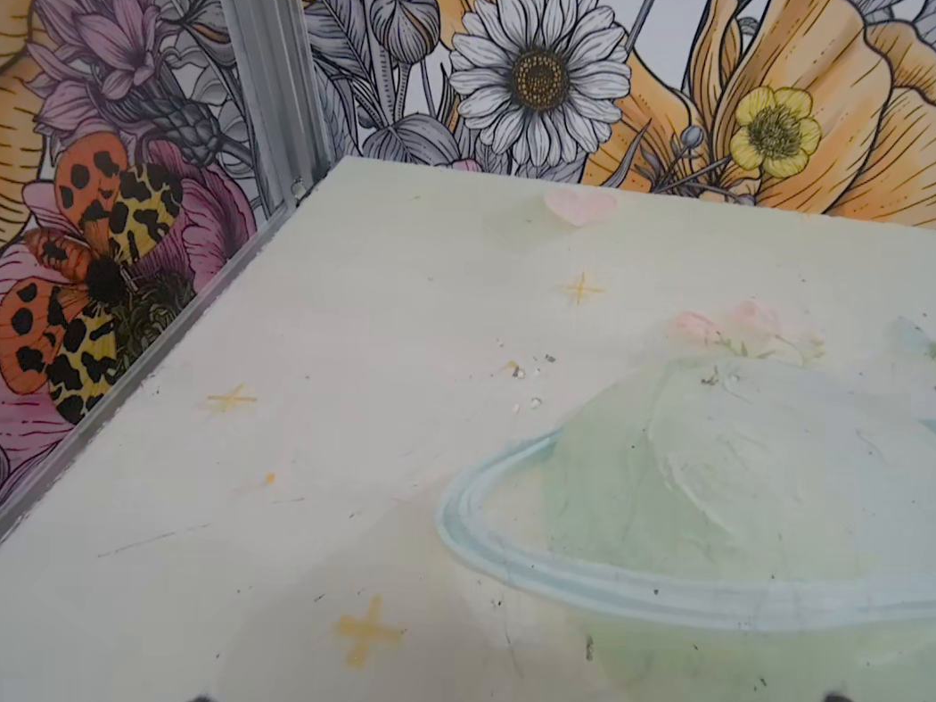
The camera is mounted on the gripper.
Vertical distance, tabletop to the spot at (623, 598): 0.000 m.
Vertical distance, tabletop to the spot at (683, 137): 0.030 m.
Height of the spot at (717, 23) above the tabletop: 0.099 m.
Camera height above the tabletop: 0.206 m.
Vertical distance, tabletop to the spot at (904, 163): 0.030 m.
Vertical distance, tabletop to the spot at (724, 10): 0.106 m.
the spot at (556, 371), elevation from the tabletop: 0.000 m.
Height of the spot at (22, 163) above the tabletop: 0.075 m.
